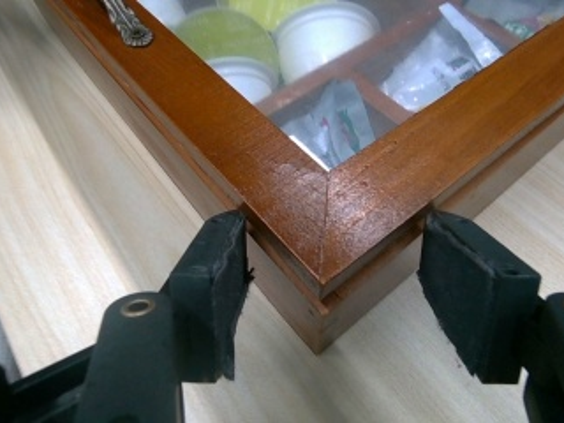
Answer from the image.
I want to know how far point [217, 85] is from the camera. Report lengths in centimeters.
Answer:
roughly 10.1 cm
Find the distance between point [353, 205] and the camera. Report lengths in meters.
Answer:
roughly 0.083 m
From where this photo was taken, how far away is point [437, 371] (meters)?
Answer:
roughly 0.131 m
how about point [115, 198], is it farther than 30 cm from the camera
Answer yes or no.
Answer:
no
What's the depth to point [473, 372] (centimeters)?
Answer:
roughly 7.3 cm
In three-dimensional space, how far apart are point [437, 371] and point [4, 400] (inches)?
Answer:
roughly 4.9 in
